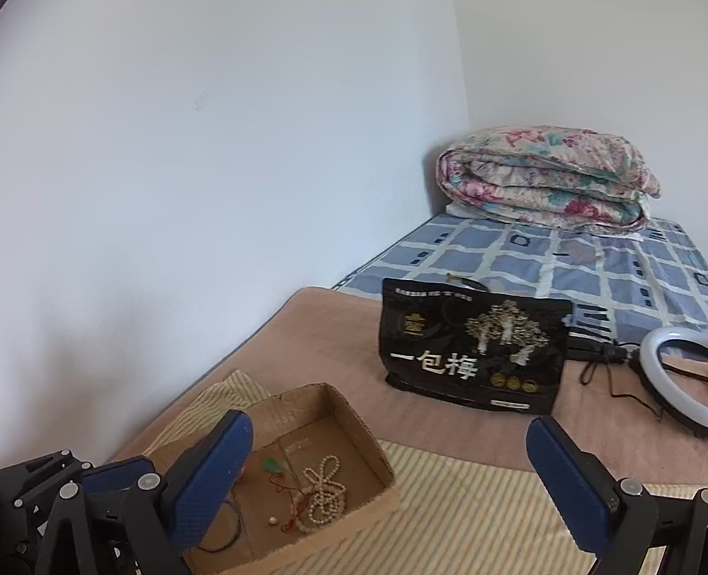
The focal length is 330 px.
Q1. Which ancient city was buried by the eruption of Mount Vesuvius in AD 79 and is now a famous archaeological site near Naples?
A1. Pompeii was buried by the eruption of Mount Vesuvius in AD 79.

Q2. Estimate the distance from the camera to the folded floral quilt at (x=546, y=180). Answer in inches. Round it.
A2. 34 inches

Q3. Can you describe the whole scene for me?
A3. A bed stands against plain pale walls, with a folded quilt at the far end and layers of different bedding. Nearer the camera are a black bag with Chinese writing, a white ring-shaped object with a cable, and an open cardboard box holding beads and other small items. Dark gripper parts with blue pads show at the lower edges.

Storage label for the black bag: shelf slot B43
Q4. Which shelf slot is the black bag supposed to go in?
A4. Slot B43

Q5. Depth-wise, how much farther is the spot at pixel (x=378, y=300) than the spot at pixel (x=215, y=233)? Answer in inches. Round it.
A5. 4 inches

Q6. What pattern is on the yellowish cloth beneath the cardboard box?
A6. Thin stripes

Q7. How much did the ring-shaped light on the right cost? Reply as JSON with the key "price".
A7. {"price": "can't tell from the photo"}

